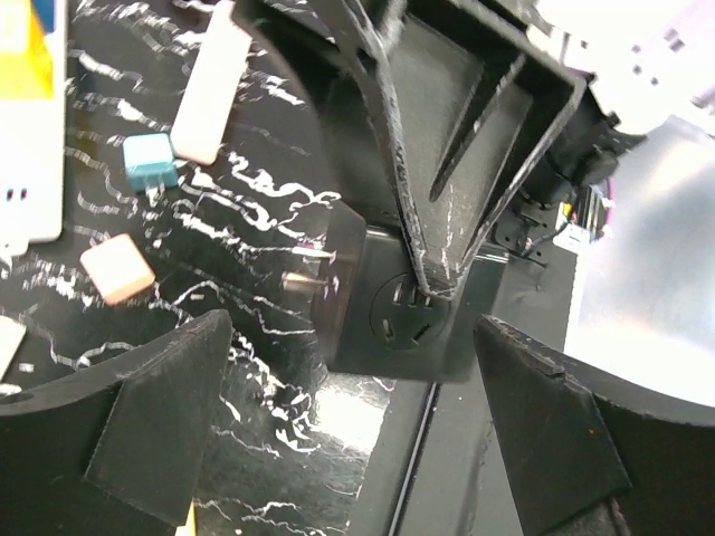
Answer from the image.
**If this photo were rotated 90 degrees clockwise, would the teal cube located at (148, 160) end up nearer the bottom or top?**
Top

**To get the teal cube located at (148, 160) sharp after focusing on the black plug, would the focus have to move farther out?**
Yes

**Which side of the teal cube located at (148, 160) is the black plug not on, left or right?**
Left

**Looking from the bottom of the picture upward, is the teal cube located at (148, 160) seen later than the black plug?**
Yes

